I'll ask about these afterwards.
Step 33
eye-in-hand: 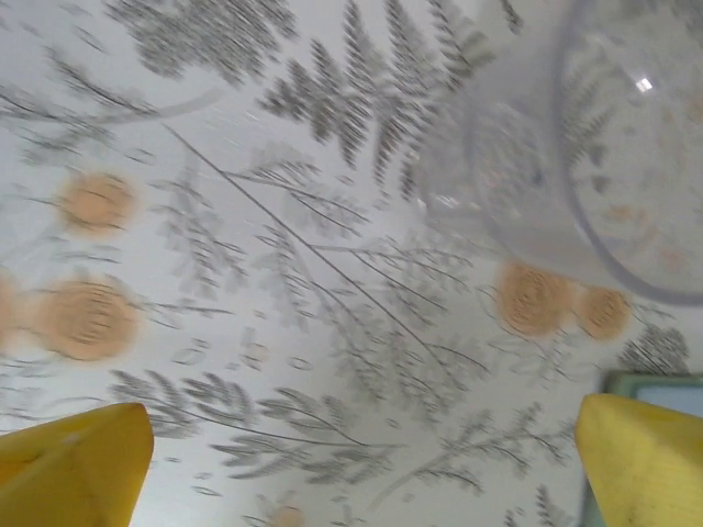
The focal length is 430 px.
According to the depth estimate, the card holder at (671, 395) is 21 centimetres from the camera.
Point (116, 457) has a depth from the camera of 8 centimetres.
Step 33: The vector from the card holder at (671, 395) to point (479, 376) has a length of 11 centimetres.
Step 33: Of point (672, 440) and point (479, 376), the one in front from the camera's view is point (672, 440).
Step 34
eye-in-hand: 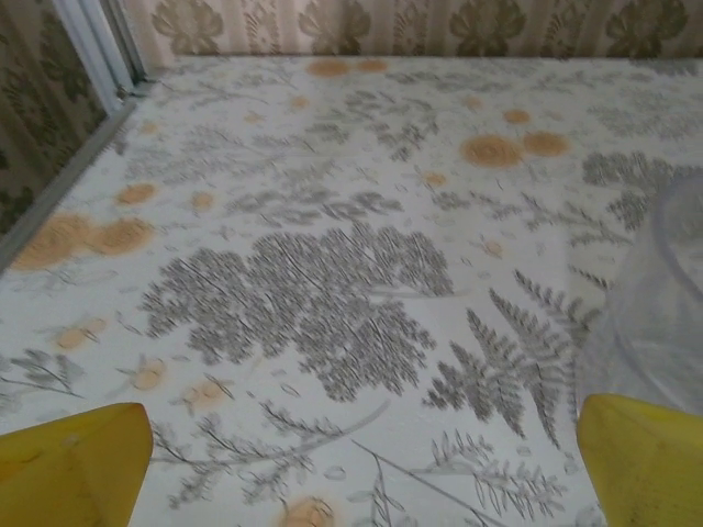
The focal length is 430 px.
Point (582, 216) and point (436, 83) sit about 18 centimetres from each other.
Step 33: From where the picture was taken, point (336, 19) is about 16 centimetres away.
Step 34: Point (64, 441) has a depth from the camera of 7 centimetres.
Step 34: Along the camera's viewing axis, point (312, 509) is 15 centimetres out.
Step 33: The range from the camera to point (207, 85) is 15 centimetres.
